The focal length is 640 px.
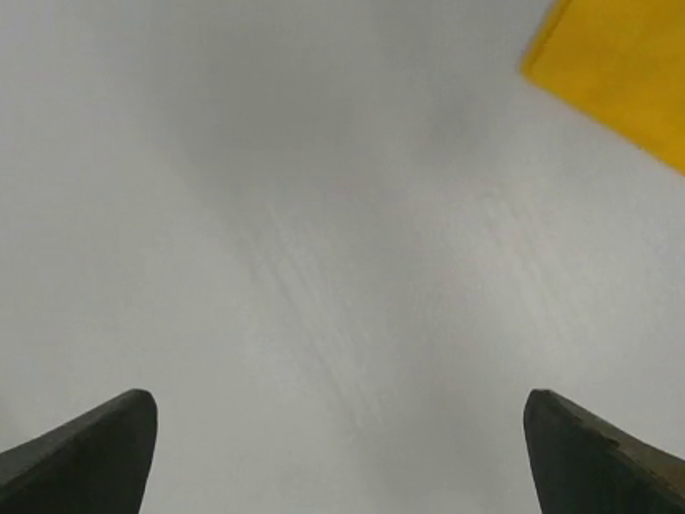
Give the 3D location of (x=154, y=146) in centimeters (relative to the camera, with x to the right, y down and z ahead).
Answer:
(-8.7, -5.1, 30.0)

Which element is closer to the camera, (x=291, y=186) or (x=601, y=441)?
(x=601, y=441)

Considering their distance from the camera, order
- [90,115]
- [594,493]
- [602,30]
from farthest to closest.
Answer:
[90,115] > [602,30] > [594,493]

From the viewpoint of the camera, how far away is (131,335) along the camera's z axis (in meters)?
0.351

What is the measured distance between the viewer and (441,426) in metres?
0.298

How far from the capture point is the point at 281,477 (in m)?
0.350

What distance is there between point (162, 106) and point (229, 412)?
0.161 m

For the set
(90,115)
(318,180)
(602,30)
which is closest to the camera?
(602,30)

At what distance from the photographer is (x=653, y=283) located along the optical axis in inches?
9.44

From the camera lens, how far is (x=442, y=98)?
0.803 ft

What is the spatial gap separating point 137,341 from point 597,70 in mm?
262

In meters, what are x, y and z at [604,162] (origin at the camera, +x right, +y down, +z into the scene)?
(0.094, -0.034, 0.232)

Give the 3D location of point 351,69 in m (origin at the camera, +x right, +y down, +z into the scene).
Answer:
(0.004, -0.072, 0.254)

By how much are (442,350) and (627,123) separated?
0.119 m

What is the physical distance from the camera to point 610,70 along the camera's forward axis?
22.1cm

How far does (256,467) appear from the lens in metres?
0.354

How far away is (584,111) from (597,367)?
104mm

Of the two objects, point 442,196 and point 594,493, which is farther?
point 442,196

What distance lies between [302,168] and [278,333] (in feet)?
0.276

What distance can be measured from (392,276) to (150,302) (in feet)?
0.444

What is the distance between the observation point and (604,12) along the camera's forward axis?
0.216 meters

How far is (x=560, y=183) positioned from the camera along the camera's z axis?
0.240m

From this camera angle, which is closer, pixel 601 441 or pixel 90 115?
pixel 601 441
